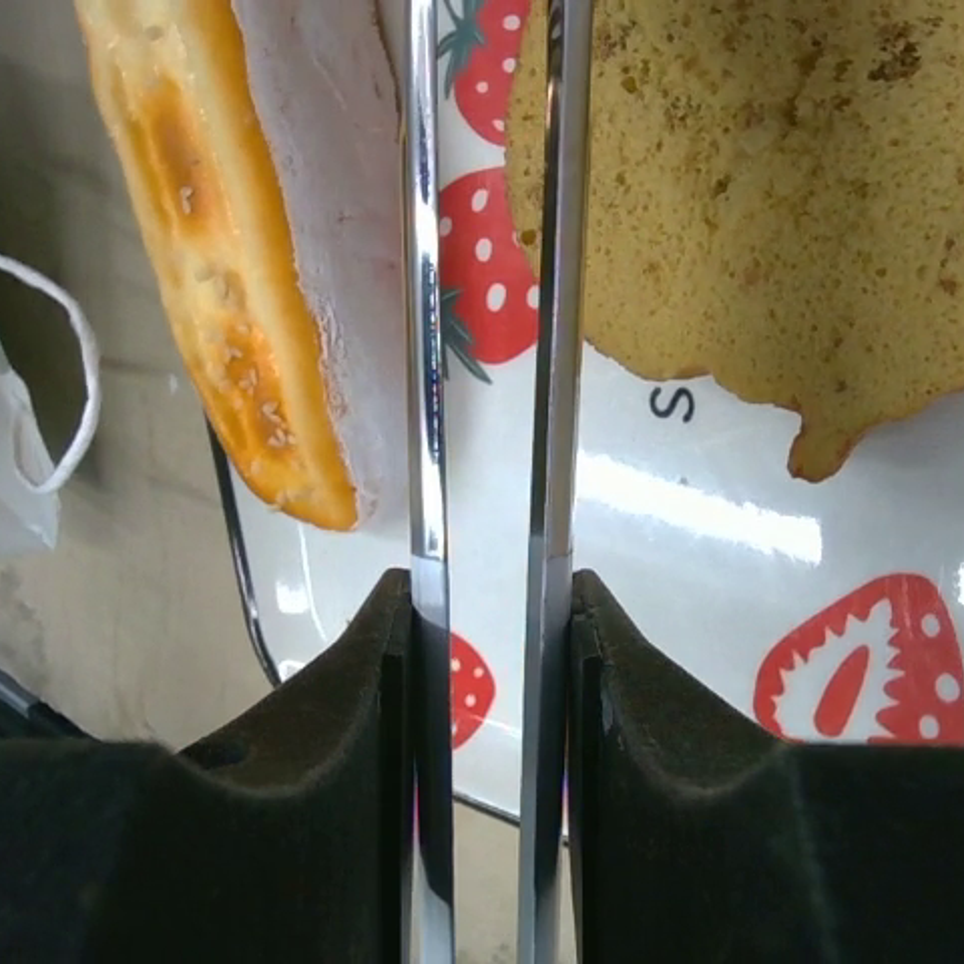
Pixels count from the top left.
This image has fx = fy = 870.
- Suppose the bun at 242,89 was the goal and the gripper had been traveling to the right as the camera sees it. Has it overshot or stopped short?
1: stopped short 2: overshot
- 2: overshot
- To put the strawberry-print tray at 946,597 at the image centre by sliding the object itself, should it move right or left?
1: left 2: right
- 1: left
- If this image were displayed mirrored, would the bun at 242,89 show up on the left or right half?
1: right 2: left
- 1: right
